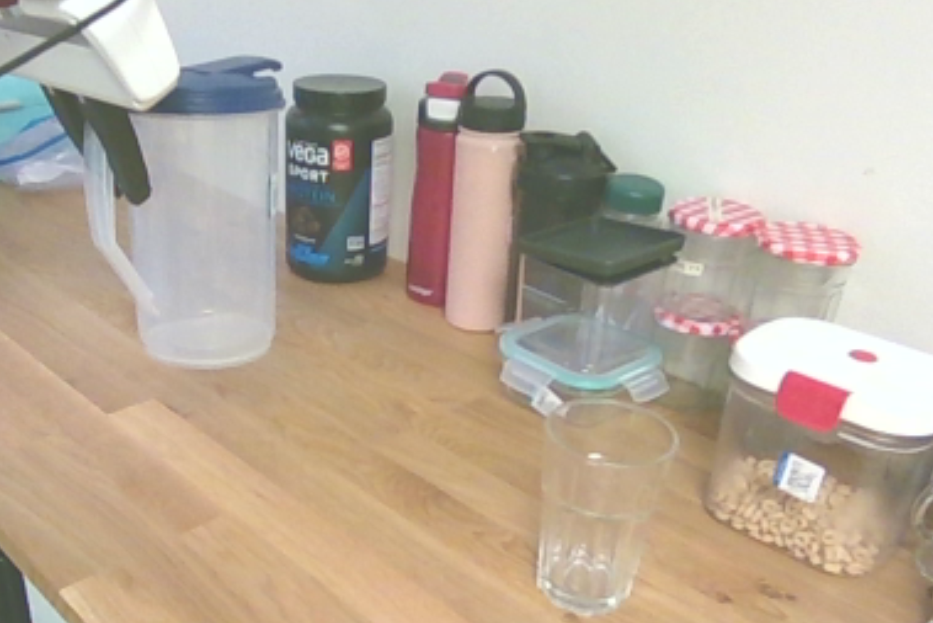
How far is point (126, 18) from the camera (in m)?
0.537
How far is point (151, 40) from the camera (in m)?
0.551
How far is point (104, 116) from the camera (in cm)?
63.2
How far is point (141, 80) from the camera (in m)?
0.554
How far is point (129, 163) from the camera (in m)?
0.668
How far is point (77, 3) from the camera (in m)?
0.522
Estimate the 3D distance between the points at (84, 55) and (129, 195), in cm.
13.2
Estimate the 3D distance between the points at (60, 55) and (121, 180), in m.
0.104
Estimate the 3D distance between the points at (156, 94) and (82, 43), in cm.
5.0
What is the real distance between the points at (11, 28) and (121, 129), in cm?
9.0
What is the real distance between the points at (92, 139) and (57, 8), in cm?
12.7
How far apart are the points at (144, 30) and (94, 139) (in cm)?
11.9
